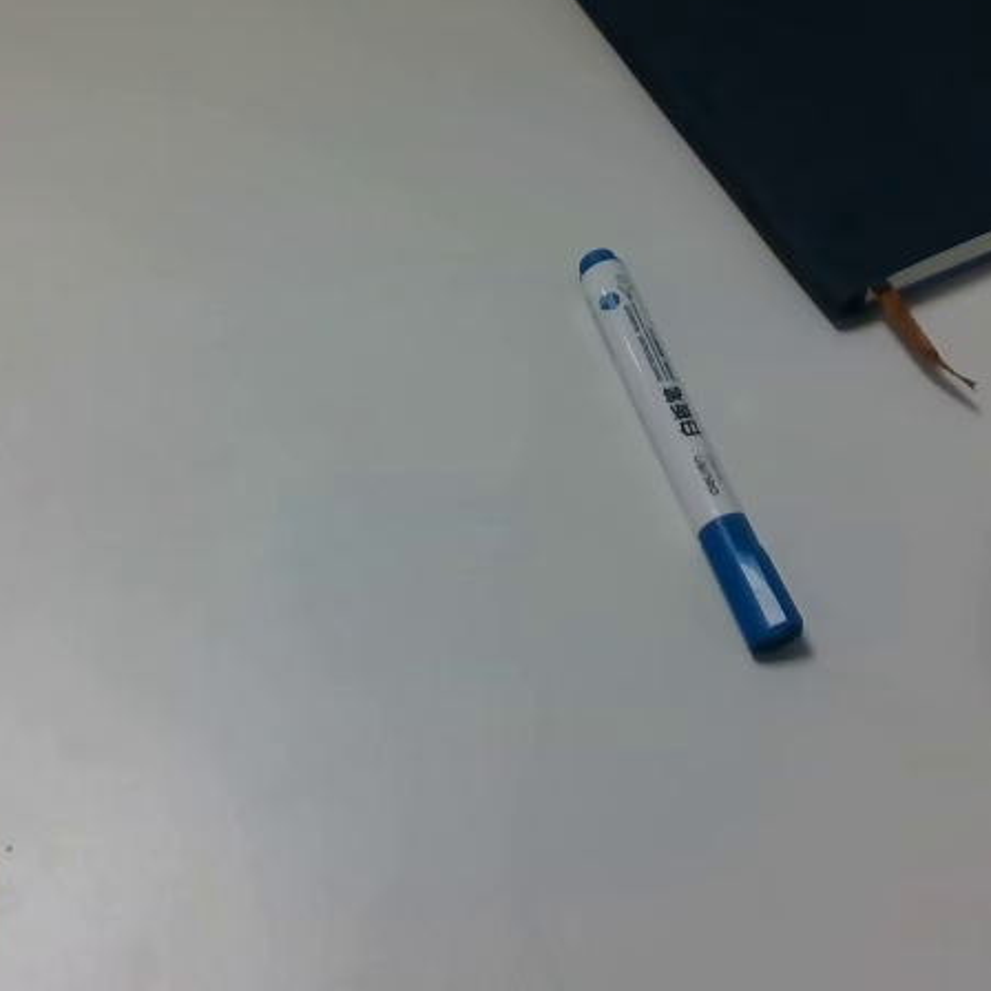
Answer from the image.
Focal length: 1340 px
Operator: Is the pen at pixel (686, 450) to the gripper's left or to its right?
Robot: right
